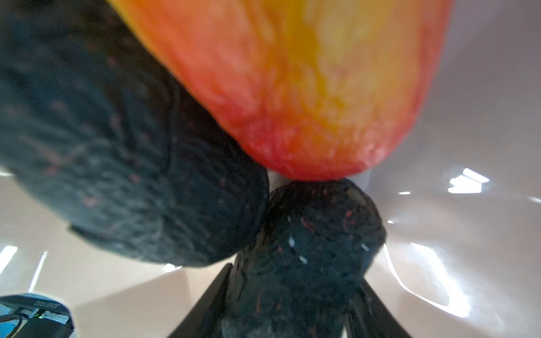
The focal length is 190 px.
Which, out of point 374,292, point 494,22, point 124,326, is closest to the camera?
point 494,22

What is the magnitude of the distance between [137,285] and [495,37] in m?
0.173

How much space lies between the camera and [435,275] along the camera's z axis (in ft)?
0.293

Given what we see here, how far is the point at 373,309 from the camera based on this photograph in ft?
0.218

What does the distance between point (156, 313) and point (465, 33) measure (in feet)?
0.570

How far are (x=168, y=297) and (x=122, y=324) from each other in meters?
0.021

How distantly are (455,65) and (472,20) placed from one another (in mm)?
10

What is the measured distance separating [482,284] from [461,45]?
0.090 m

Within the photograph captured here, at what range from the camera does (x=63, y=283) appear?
3.37 inches

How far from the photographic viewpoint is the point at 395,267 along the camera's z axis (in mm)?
100

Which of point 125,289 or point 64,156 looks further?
point 125,289

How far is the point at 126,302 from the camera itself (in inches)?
3.93

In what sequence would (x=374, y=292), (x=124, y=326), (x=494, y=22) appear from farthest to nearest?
(x=124, y=326), (x=374, y=292), (x=494, y=22)

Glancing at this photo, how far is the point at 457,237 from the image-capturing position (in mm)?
81

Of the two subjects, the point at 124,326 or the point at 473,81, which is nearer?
the point at 473,81

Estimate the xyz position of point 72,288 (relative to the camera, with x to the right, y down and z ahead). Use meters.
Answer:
(-0.099, 0.053, 0.088)

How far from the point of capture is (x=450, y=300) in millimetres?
87

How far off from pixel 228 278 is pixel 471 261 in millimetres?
104

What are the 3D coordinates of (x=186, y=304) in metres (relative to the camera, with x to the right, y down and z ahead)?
(-0.059, 0.079, 0.113)

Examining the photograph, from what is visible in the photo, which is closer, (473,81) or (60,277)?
(473,81)

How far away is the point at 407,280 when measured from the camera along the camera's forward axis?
0.098 metres

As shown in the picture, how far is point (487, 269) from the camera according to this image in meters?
0.078

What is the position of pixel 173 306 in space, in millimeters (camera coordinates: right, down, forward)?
(-65, 77, 110)
